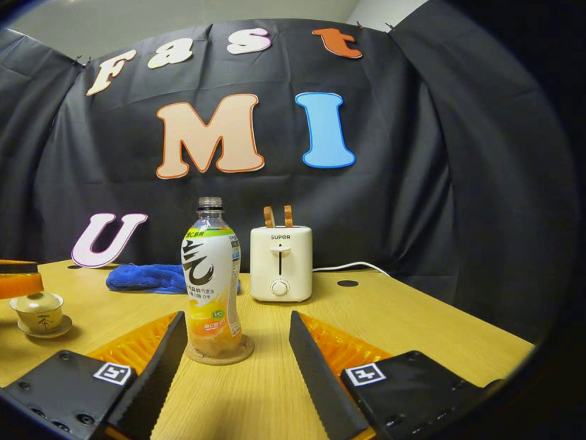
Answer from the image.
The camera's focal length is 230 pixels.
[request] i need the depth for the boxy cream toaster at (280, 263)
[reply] About 432 millimetres.
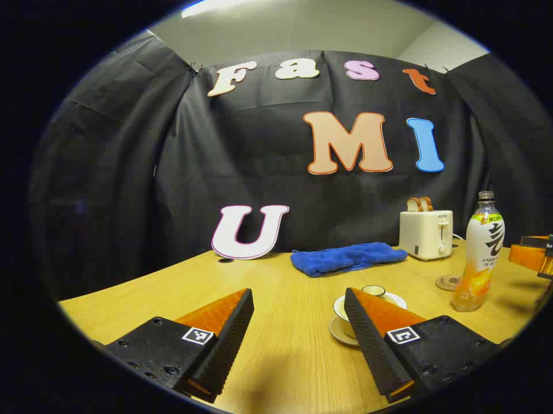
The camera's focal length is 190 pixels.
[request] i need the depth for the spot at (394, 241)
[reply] About 636 millimetres.
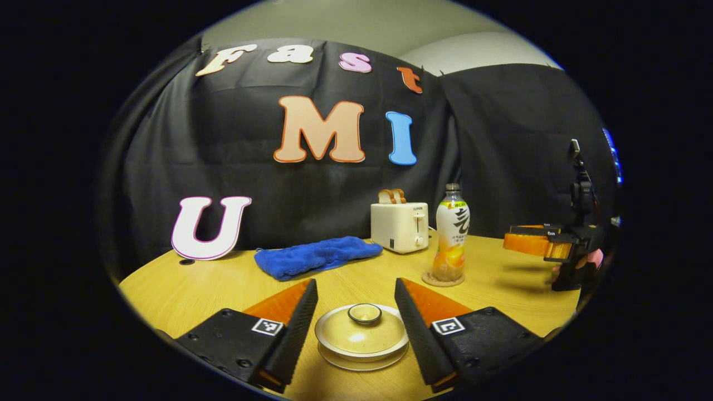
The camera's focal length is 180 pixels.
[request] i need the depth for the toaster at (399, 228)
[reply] About 502 millimetres.
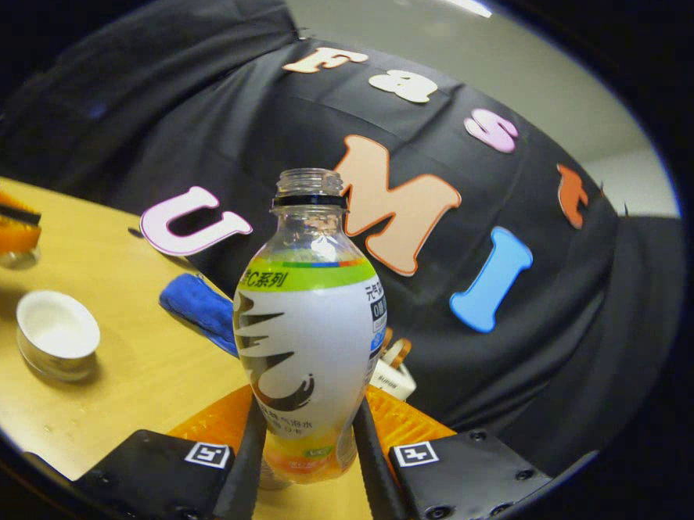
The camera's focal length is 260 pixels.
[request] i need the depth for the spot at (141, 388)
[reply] About 173 millimetres.
